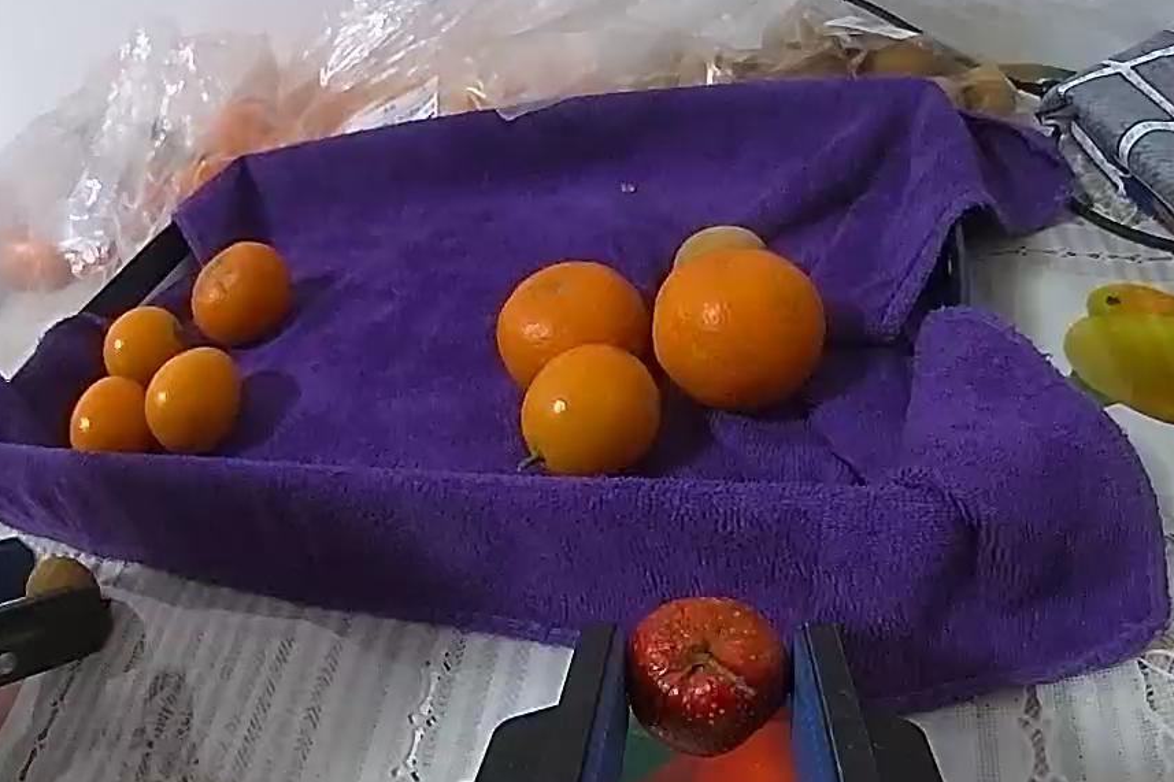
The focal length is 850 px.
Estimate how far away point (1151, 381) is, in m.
0.204
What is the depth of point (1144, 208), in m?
0.262
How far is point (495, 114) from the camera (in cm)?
31.9
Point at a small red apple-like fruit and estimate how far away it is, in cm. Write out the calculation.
Location: (710, 673)
Edge pixels: (707, 597), (707, 755)
Size in pixels = 755 - 597 = 158 px
Physical size ~ 2.2 cm
Depth = focal length * physical size / size in pixels = 850 * 2.2 / 158 = 11.8 cm
